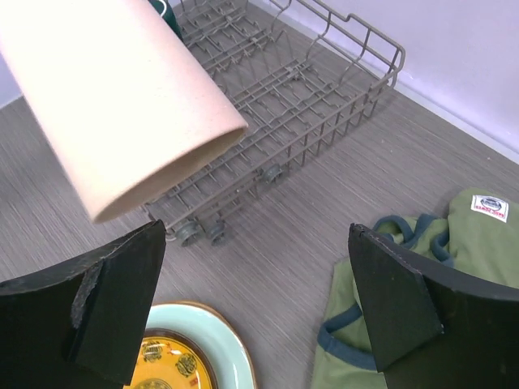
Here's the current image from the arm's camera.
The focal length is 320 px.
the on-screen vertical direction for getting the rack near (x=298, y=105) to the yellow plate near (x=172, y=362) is down
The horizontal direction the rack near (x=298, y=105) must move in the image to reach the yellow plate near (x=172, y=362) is left.
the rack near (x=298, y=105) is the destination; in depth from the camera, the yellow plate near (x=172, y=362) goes farther
